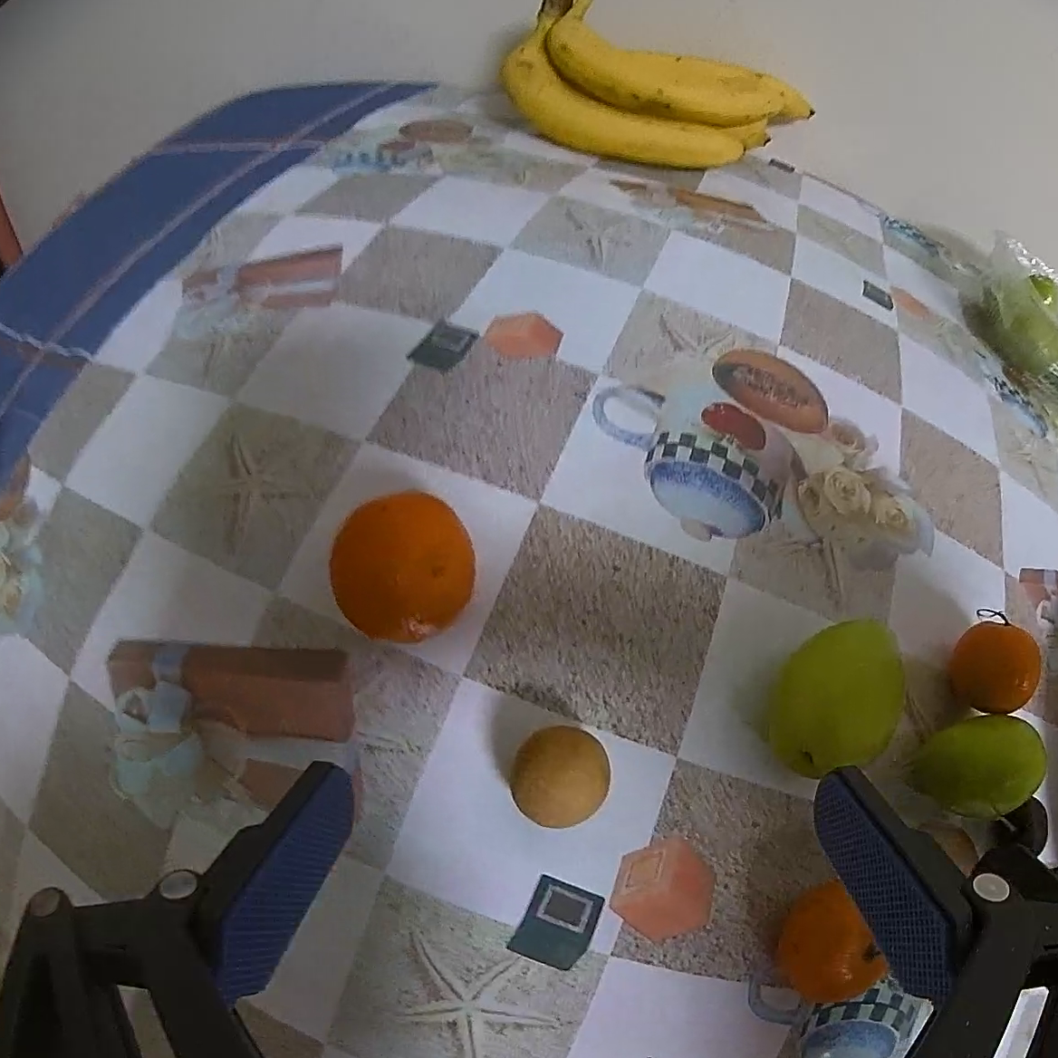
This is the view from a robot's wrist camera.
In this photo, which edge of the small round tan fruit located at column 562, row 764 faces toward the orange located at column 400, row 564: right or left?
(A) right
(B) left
(B) left
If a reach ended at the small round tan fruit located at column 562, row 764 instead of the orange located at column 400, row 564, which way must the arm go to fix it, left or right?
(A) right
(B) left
(B) left
